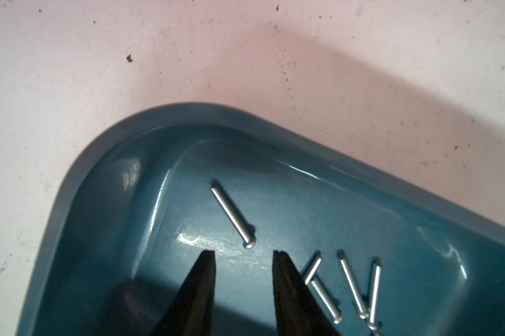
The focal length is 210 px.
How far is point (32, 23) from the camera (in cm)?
11.9
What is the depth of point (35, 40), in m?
0.120
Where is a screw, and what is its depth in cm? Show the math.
Location: (248, 238)
Edge pixels: (214, 182), (252, 246)
Apparent span = √((252 - 214)² + (246 - 182)²) = 74 px
Real span ≈ 4.8 cm
Depth = focal length × real span / apparent span = 210 × 4.8 / 74 = 13.6 cm
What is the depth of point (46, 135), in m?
0.129
